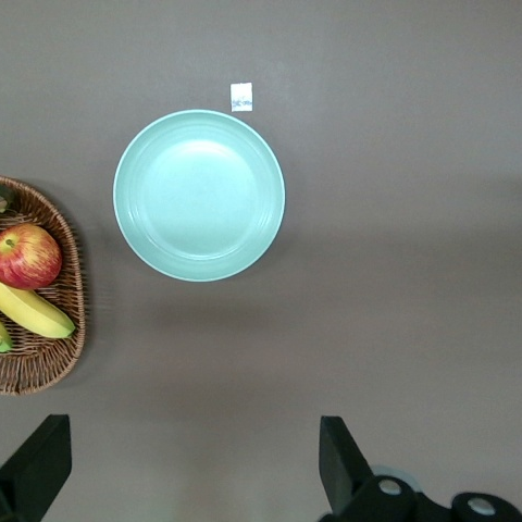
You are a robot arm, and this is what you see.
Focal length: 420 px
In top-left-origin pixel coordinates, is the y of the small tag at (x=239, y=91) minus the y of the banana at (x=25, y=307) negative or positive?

negative

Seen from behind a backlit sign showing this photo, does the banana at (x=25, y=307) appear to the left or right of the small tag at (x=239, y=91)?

right

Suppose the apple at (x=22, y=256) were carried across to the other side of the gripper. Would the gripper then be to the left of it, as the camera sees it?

yes

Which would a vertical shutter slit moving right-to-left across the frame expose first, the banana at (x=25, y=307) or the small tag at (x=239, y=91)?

the small tag

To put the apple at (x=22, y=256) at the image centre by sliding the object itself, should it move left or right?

right

